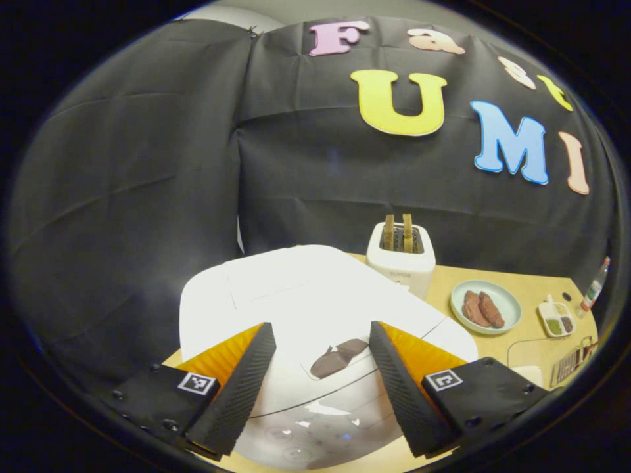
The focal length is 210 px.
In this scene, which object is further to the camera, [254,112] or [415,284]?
[254,112]

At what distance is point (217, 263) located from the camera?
2.780ft

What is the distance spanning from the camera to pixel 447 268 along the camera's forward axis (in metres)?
0.587

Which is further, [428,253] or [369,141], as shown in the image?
[369,141]

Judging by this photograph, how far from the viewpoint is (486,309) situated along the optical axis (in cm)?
33.8

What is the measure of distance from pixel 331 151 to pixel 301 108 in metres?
0.252

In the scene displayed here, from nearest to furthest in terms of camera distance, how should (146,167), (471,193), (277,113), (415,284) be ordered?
(415,284), (146,167), (471,193), (277,113)

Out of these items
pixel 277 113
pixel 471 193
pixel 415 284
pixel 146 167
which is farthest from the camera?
pixel 277 113

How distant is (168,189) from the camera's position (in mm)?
596

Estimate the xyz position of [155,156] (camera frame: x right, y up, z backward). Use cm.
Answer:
(-54.6, 31.6, -51.1)

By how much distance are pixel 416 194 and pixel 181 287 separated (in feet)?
3.195

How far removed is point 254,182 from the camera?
86.5 cm

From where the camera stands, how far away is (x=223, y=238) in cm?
85.9

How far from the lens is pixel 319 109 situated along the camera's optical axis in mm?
664

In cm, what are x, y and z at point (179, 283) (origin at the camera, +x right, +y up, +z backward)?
(-53.9, -20.8, -68.9)

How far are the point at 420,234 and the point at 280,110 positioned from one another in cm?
75.3

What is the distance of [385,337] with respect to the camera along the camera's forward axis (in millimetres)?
123

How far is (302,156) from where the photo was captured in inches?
29.55

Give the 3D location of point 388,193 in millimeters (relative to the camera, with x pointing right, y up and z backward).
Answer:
(255, 173, -696)

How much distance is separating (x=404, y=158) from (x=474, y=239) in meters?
0.423

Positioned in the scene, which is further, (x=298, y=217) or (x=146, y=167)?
(x=298, y=217)

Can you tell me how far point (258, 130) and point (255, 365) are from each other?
932 millimetres

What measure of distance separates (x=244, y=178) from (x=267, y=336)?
879 mm
